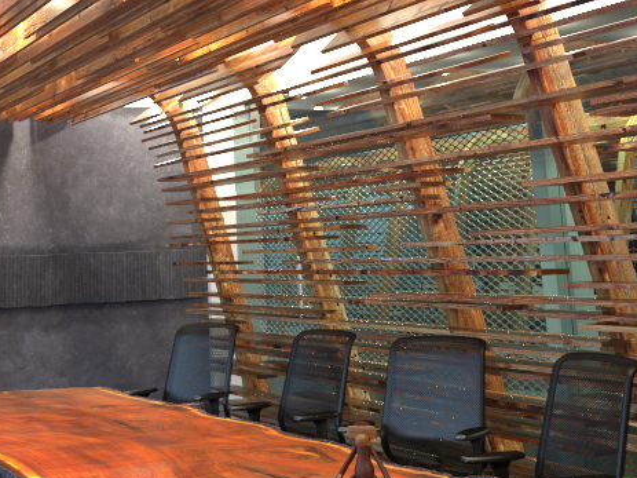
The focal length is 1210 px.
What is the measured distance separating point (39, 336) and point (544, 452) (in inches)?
253

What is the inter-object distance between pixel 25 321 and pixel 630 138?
6086 mm

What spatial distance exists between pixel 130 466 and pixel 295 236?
11.0 ft

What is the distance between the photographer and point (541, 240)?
6.05 m

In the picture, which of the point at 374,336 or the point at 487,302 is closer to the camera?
the point at 487,302

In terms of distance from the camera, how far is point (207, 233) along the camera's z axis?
10.1 m

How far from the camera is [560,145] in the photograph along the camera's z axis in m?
5.89

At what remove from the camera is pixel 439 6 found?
604cm

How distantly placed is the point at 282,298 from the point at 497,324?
1.50m

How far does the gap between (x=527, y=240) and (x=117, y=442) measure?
224 centimetres

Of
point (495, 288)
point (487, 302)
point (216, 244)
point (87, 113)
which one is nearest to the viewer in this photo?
point (487, 302)

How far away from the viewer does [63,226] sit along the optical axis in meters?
11.2

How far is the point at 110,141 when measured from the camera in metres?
11.4

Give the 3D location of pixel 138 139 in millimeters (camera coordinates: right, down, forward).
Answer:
(-1718, -919, 11579)

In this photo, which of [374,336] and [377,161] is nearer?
[374,336]

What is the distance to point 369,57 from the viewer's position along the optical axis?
7.12m

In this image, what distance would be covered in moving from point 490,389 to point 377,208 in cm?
251

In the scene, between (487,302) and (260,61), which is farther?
(260,61)

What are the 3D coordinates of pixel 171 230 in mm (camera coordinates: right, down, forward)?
(-1400, -74, 11721)

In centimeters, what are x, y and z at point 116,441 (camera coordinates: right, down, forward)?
(-101, 98, 631)

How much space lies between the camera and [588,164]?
19.7 ft

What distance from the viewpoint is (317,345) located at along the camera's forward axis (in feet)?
25.2

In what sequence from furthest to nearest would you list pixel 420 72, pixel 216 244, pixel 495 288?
pixel 216 244 → pixel 420 72 → pixel 495 288
